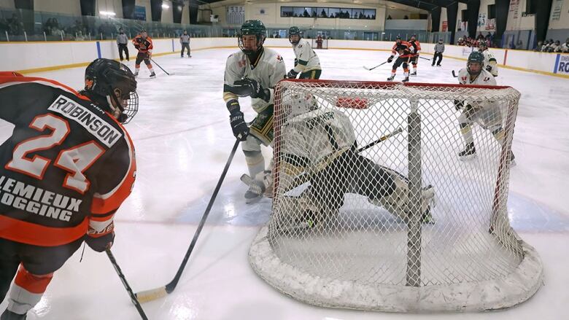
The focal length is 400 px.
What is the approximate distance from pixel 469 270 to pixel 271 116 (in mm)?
1371

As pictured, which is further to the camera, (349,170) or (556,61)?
(556,61)

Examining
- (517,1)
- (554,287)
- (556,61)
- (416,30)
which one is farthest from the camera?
(416,30)

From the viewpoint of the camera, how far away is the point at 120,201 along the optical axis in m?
1.14

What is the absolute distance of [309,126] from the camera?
6.45 ft

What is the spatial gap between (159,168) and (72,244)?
202 centimetres

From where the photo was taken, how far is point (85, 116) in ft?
3.29

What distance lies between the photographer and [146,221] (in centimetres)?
222

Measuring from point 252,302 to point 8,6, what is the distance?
13679 mm

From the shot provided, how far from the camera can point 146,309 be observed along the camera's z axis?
1.50 m

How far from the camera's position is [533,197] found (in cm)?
261

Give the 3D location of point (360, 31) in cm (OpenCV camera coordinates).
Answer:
(470, -791, 2442)

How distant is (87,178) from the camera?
1046 millimetres

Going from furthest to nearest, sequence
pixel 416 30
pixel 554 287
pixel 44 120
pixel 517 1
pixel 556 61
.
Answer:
pixel 416 30
pixel 517 1
pixel 556 61
pixel 554 287
pixel 44 120

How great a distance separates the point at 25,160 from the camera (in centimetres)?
97

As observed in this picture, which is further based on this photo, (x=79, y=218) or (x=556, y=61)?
(x=556, y=61)

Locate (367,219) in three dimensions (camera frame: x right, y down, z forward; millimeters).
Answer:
(465, 332, 2225)

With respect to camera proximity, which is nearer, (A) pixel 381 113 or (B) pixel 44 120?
(B) pixel 44 120

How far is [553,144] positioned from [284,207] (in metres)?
3.22

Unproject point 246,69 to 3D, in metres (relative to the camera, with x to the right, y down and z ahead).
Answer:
(-0.23, -0.57, 2.48)

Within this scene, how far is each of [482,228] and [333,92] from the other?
1.14 m

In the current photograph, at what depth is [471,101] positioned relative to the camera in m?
1.71

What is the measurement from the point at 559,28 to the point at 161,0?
61.0 feet
